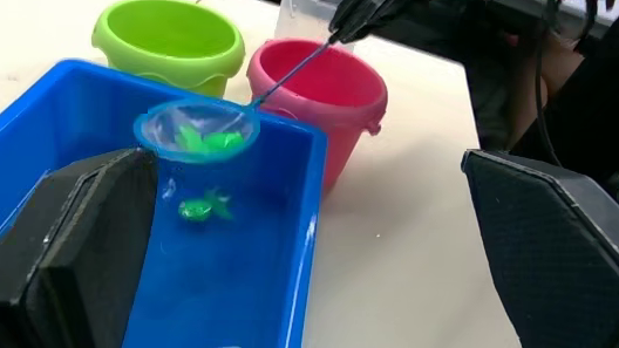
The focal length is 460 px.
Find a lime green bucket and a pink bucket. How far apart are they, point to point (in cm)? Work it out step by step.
Lime green bucket: at (176, 42), depth ≈ 40.4 cm
Pink bucket: at (338, 94), depth ≈ 38.5 cm
Offset across the image ≈ 14.7 cm
Depth offset = 40.4 - 38.5 = 1.9 cm
Straight-line distance = sqrt(offset across the image^2 + depth offset^2) = sqrt(14.7^2 + 1.9^2) = 14.8 cm
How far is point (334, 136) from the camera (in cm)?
33.3
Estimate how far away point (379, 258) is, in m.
0.352
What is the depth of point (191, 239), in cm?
30.9
